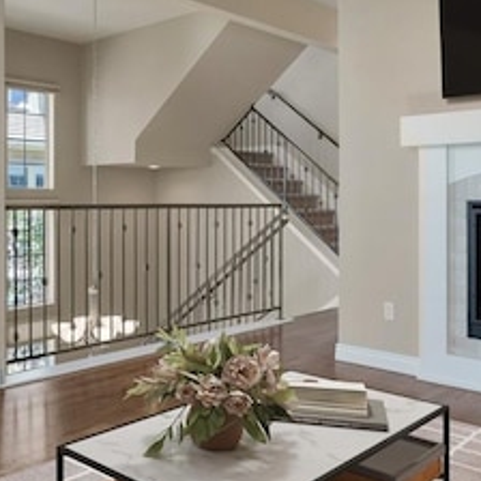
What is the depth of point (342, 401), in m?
2.047
